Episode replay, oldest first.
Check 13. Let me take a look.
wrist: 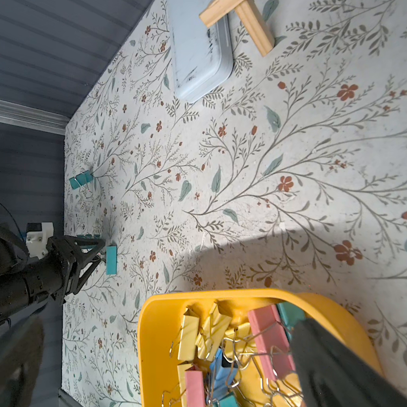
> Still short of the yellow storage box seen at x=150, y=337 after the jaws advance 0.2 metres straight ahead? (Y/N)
N
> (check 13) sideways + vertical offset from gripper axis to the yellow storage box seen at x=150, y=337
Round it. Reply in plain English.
Slide 0.03 metres left and 0.22 metres down.
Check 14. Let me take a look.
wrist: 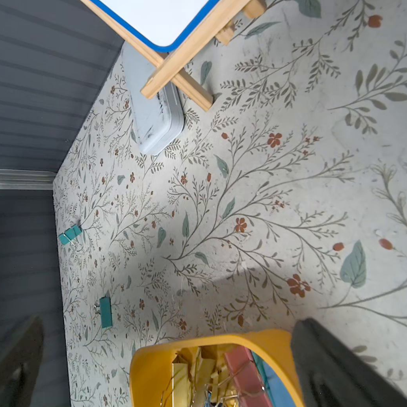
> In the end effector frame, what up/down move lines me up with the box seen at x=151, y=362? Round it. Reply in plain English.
A correction of 0.26 metres down.
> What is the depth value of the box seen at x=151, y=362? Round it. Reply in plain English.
I'd say 0.34 metres.
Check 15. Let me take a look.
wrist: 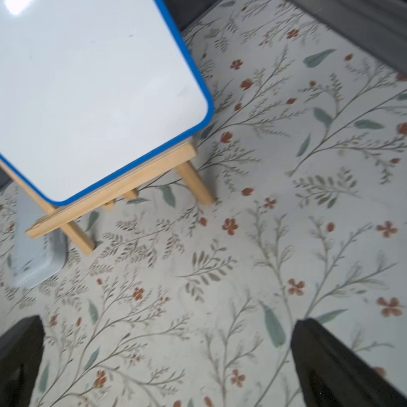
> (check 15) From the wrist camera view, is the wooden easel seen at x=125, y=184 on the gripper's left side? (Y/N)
Y
